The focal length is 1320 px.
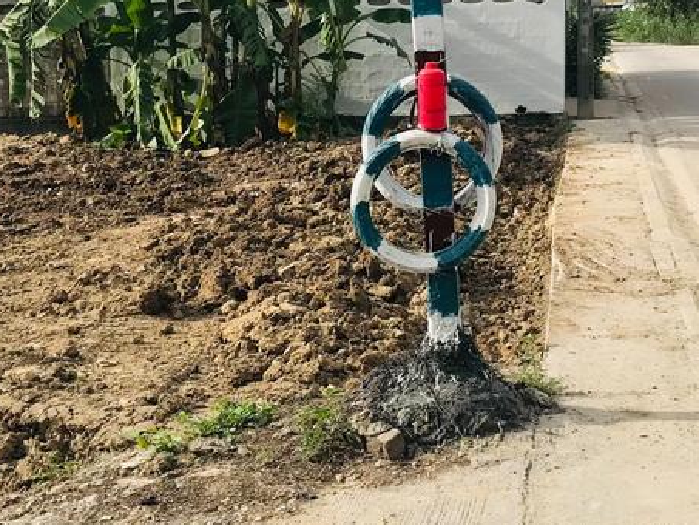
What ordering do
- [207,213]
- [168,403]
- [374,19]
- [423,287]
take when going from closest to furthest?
[168,403] → [423,287] → [207,213] → [374,19]

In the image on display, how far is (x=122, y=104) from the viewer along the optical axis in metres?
13.6

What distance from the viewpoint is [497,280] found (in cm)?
772

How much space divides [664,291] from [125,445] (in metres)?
3.46

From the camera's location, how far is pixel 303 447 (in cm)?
478

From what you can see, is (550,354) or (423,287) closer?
(550,354)

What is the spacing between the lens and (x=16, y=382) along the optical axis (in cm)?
553

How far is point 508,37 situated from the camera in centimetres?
1504

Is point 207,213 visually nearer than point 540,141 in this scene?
Yes

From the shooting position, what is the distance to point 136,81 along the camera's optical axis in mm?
13205

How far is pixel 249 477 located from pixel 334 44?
9.47 meters

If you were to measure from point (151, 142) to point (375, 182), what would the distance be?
8.29 m

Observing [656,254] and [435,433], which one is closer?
[435,433]

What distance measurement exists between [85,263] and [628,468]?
4285 mm

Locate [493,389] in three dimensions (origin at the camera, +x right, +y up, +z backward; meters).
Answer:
(0.55, -0.49, -5.07)

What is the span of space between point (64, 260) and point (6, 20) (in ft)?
19.0

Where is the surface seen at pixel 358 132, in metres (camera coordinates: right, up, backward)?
(0.10, 1.41, -14.23)

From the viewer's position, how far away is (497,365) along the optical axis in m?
5.93

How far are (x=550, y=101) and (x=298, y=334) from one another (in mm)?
9809

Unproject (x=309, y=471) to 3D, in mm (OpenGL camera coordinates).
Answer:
(-139, -727, -4637)

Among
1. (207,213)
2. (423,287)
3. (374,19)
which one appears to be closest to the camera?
(423,287)

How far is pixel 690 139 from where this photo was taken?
14309mm

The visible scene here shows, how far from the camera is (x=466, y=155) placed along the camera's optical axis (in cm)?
509
